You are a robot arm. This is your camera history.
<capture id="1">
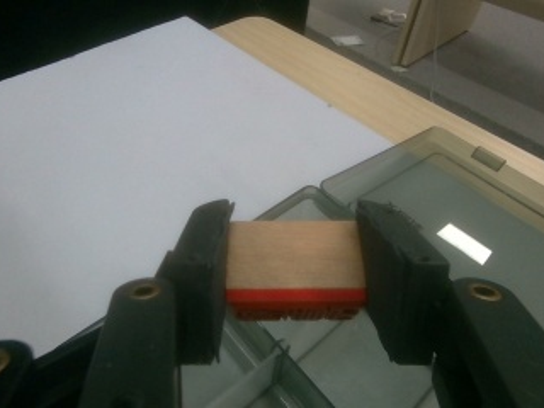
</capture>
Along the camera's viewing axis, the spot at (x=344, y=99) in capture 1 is 13.2 inches out.
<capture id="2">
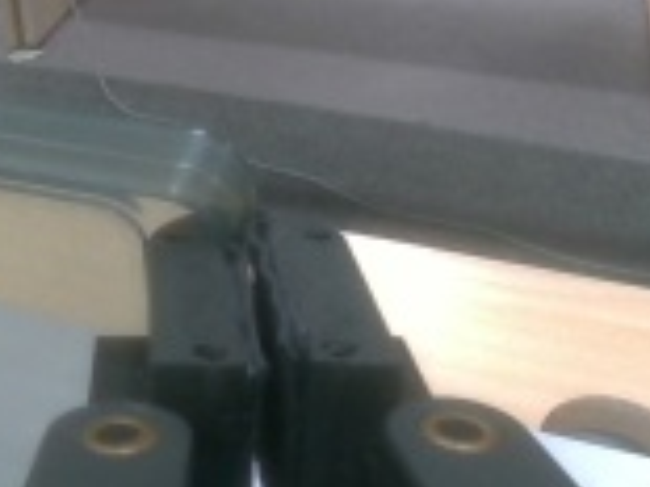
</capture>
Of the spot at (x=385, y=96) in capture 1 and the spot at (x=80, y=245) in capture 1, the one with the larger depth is the spot at (x=385, y=96) in capture 1.
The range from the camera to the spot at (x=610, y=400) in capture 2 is 13.0 inches.
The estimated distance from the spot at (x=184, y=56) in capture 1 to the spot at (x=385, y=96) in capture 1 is 7.3 inches.
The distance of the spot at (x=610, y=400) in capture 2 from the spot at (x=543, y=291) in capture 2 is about 2.1 inches.
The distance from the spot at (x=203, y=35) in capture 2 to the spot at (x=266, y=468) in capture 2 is 71.2 inches.
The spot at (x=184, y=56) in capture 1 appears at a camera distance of 13.0 inches.
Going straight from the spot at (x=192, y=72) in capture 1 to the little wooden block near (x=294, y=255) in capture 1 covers 10.5 inches.
